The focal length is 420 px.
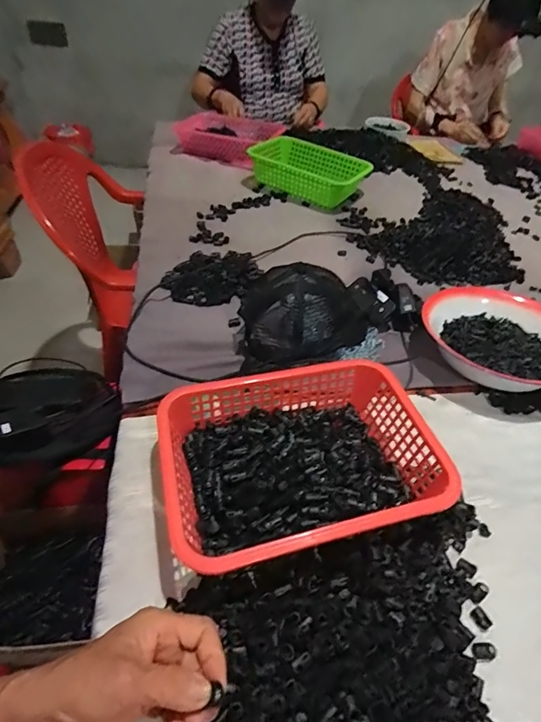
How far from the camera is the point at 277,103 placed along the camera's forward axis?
1658 millimetres

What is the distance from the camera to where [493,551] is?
1.571 ft

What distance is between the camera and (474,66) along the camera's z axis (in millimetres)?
1610

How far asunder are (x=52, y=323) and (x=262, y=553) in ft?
4.019

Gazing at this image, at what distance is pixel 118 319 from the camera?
0.952 m

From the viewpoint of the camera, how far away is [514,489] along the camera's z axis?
540 mm

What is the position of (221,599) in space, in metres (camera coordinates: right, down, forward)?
(-0.048, 0.232, 0.409)

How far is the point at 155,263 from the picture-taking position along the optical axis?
0.774m

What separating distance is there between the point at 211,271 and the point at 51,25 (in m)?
2.003

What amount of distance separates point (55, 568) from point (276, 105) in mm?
1692

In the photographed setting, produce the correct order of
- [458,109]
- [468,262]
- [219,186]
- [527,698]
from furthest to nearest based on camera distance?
[458,109], [219,186], [468,262], [527,698]

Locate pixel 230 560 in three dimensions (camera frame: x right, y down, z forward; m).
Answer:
(-0.036, 0.175, 0.371)

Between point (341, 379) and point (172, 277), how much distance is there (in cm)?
37.8

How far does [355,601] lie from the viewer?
392 millimetres

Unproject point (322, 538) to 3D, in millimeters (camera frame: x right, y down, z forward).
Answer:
(48, 165, 391)

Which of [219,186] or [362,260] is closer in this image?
[362,260]

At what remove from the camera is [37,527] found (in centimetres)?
79.8

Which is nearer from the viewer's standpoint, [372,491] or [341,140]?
[372,491]

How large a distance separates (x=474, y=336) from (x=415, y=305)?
0.110 m

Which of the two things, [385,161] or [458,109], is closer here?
[385,161]

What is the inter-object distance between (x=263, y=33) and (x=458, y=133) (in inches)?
32.15

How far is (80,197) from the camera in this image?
961 millimetres

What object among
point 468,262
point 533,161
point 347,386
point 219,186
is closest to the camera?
point 347,386
